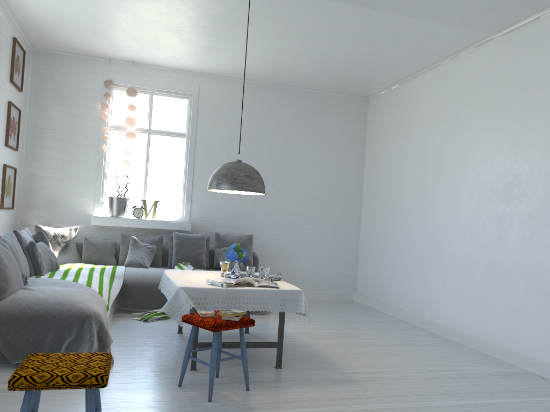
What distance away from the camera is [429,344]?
221 inches

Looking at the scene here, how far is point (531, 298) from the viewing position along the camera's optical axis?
15.8 feet

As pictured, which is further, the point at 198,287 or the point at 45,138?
the point at 45,138

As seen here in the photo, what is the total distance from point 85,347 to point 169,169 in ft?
14.0

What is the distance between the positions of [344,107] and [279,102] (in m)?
1.23

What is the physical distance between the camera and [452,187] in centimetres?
615

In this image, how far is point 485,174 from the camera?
5.58 metres

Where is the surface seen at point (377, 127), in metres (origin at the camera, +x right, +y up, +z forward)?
(1.78, 1.51, 8.22)

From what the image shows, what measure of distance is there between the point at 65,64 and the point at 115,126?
1.15 metres

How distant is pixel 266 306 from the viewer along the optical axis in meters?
4.21

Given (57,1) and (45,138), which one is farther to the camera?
(45,138)

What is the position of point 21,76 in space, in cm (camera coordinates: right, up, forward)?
(-350, 190, 656)

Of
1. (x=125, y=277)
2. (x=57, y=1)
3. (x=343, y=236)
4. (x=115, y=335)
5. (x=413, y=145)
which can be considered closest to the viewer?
(x=115, y=335)

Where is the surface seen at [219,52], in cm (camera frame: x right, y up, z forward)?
(-79, 231, 680)

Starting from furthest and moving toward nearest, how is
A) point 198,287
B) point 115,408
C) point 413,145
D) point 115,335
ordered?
point 413,145 > point 115,335 > point 198,287 > point 115,408

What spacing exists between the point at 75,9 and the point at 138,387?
14.7 ft

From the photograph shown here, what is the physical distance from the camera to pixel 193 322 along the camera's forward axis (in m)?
3.57

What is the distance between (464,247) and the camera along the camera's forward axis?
230 inches

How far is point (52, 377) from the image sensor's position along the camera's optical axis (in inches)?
84.3

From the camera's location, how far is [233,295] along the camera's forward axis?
4.12 m

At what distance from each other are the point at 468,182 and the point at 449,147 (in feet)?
2.09

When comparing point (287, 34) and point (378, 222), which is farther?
point (378, 222)

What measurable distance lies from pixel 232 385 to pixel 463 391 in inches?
76.2
